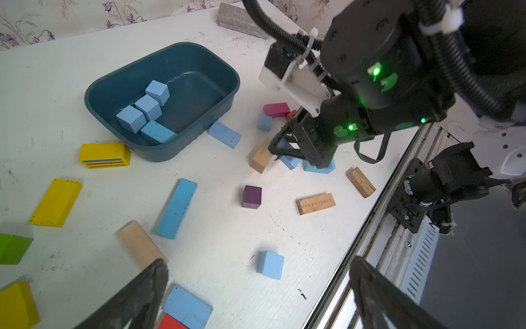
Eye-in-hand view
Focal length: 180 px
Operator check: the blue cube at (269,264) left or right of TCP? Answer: right
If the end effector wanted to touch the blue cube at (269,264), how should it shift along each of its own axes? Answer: 0.6 in right, 6.4 in down and 4.6 in forward
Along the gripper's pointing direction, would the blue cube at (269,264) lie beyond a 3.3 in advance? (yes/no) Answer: yes
